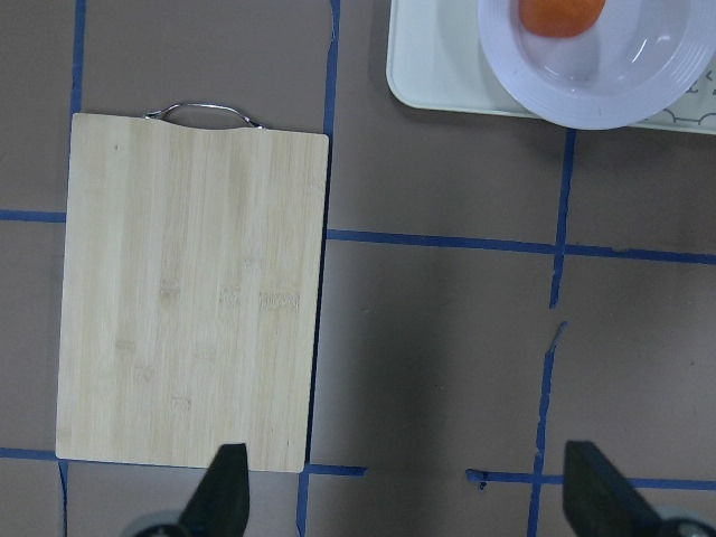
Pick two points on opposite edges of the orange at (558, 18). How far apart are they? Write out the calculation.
Real size ≈ 6.6 cm
Endpoints: (520, 18), (597, 18)
Size in the image = 597 - 520 = 77 px
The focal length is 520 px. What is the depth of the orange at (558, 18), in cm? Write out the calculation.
Distance from the camera = focal length · real size / size in the image = 520 · 6.6 / 77 = 44.6 cm
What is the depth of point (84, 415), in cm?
49.6
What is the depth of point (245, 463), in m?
0.145
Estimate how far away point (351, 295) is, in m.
0.515
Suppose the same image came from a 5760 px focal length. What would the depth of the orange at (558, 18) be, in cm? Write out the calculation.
Distance from the camera = focal length · real size / size in the image = 5760 · 6.6 / 77 = 493.7 cm
